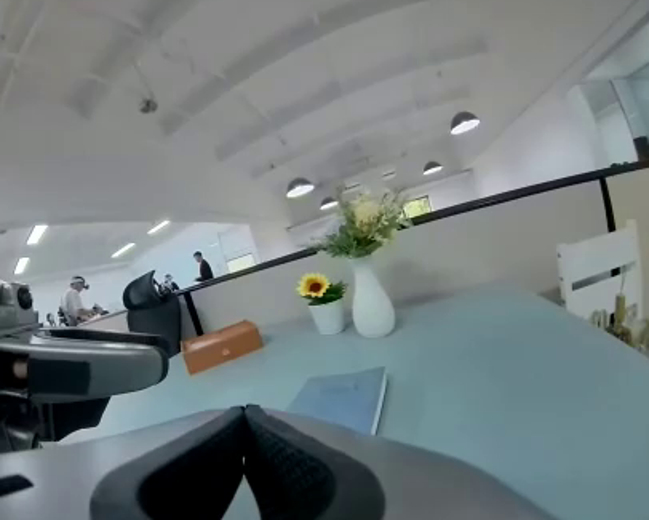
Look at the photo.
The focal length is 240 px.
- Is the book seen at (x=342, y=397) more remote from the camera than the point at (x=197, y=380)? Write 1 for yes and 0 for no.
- 0
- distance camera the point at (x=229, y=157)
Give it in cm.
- 429.8 centimeters
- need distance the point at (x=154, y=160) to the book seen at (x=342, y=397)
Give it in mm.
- 3917 millimeters
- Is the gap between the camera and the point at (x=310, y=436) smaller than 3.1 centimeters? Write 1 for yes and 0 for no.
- 0
